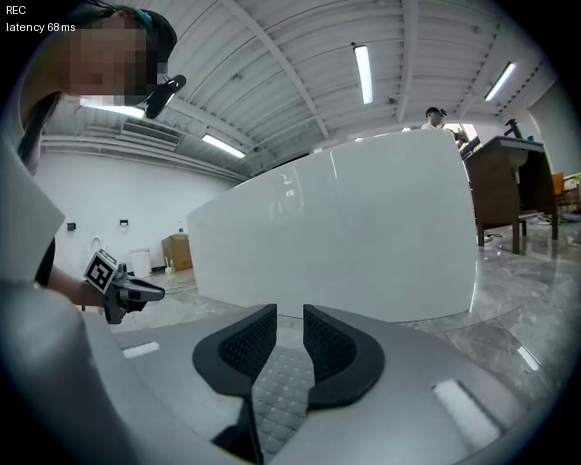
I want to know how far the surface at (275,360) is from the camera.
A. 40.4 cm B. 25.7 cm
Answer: B
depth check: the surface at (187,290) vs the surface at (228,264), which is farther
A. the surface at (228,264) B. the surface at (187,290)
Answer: B
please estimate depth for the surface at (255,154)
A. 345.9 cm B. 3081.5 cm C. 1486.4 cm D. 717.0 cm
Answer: A
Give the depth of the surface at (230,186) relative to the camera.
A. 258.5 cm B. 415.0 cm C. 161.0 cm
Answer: B
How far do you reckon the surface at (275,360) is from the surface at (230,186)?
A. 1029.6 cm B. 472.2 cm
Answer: B
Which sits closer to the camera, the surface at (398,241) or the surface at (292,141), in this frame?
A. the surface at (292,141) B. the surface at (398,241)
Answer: B
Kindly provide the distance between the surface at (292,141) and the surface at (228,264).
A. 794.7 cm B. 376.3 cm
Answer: B
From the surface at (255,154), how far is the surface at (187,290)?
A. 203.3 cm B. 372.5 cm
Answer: B
